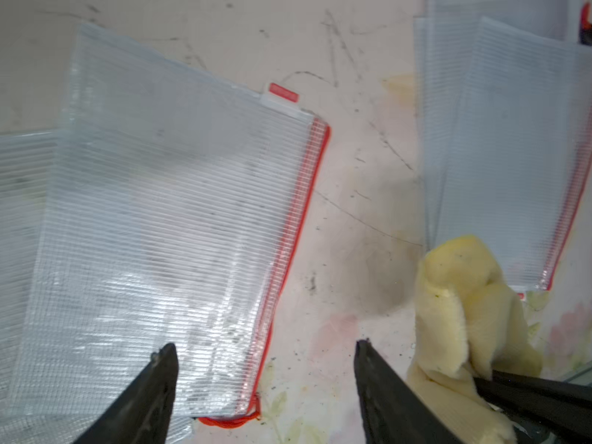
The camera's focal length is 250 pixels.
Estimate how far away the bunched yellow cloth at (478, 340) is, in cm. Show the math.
Actual span ≈ 7.5 cm
Edges: (415, 334), (532, 346)
Apparent span = sqrt((532 - 415)^2 + (346 - 334)^2) = 118 px
Distance = focal length * actual span / apparent span = 250 * 7.5 / 118 = 15.9 cm
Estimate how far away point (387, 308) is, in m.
0.248
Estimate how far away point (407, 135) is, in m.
0.219
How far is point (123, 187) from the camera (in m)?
0.170
